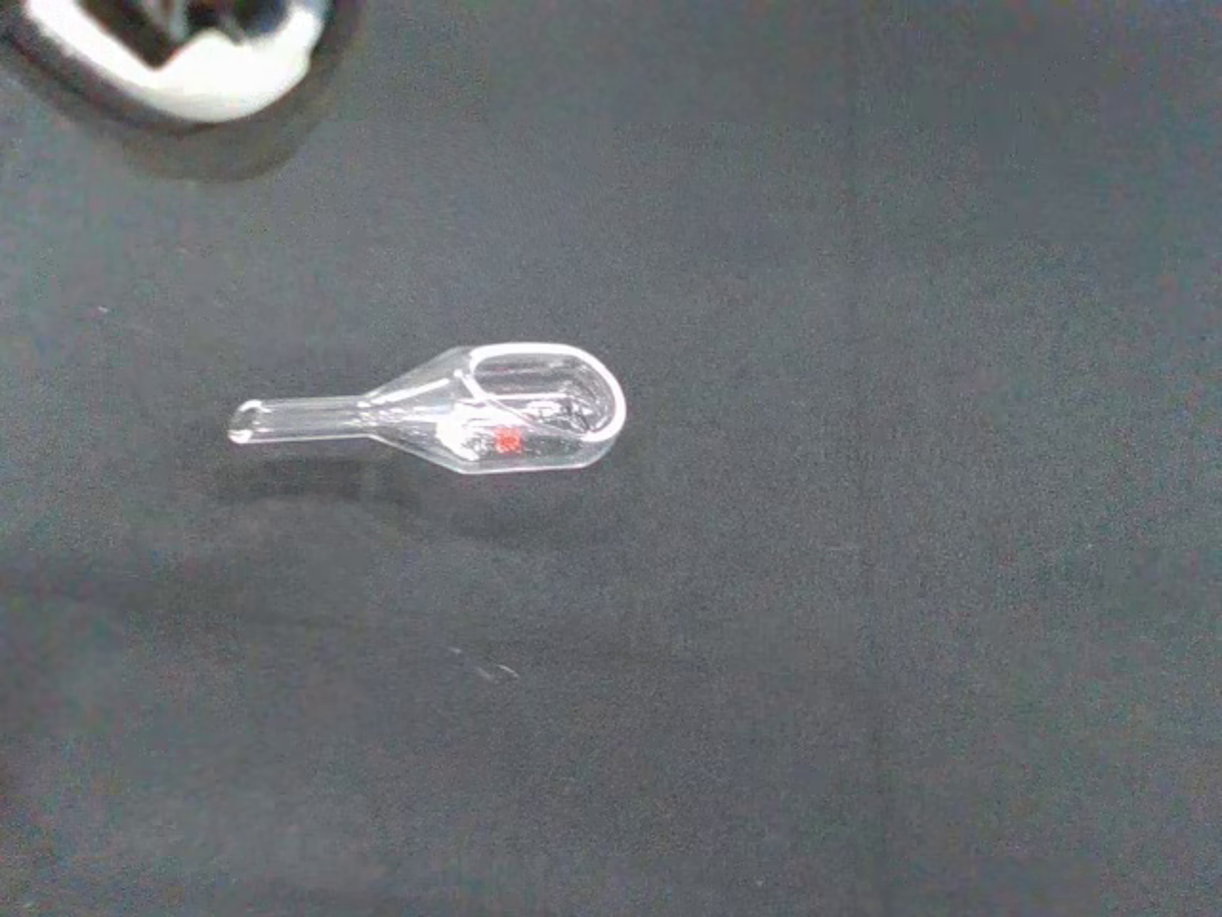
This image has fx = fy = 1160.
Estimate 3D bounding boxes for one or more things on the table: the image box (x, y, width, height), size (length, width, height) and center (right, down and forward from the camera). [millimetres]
clear glass scoop: [229, 344, 397, 130], [109, 31, 23], [-50, -12, 331] mm

